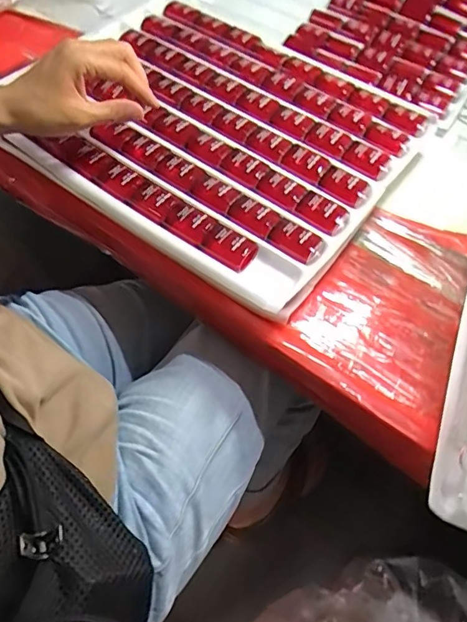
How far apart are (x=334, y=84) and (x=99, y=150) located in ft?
0.892

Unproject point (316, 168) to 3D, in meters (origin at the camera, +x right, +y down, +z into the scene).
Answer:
(0.080, -0.137, 0.470)

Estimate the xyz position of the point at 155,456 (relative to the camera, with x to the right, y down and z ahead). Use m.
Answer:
(-0.062, 0.116, 0.394)

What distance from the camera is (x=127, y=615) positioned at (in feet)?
0.918

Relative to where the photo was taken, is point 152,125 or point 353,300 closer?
point 353,300

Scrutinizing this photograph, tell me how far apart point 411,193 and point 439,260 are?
21.6 centimetres

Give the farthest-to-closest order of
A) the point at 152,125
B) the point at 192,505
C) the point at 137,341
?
1. the point at 137,341
2. the point at 152,125
3. the point at 192,505

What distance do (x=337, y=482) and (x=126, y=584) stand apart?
59.3cm

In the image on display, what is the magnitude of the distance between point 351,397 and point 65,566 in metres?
0.225

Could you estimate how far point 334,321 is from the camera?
0.426 metres

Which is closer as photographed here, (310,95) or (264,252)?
(264,252)

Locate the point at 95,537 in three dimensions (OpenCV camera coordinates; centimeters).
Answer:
(-8.2, 13.5, 29.6)

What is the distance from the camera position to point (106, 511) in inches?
12.09

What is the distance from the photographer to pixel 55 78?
1.272ft

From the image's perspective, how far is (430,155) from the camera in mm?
578

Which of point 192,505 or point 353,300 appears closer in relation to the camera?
point 192,505

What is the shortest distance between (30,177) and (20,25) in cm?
30.5

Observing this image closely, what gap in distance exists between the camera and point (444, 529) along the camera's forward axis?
0.738 m

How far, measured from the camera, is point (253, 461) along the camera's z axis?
0.454 metres

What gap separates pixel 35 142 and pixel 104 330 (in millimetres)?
196

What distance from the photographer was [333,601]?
0.600m

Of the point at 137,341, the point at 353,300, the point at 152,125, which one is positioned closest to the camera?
the point at 353,300

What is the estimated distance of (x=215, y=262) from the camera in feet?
1.327
